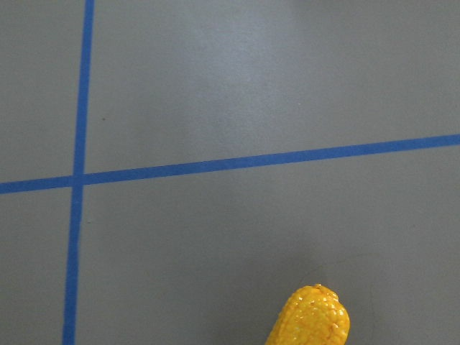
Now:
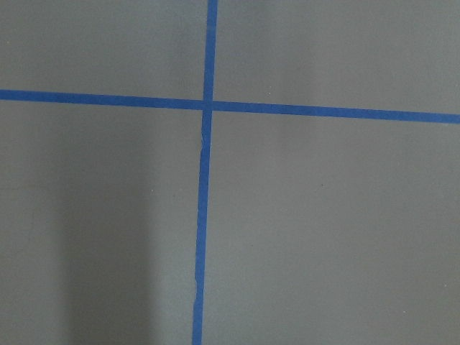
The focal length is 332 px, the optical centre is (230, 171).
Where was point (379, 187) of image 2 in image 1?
out of view
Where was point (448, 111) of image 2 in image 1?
out of view
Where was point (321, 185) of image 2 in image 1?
out of view
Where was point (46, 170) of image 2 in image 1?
[352, 239]
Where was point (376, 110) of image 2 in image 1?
out of view
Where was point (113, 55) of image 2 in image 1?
[386, 95]
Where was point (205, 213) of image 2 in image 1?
out of view
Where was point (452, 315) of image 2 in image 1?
out of view
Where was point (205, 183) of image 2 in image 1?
out of view
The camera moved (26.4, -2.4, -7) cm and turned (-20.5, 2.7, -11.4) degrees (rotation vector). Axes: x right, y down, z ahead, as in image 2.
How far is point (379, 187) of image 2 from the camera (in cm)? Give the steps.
Match in image 1: out of view, so can't triangulate
Estimated depth ≈ 36.6 cm
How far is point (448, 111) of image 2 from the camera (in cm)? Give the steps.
Match in image 1: out of view, so can't triangulate
Estimated depth ≈ 36.9 cm
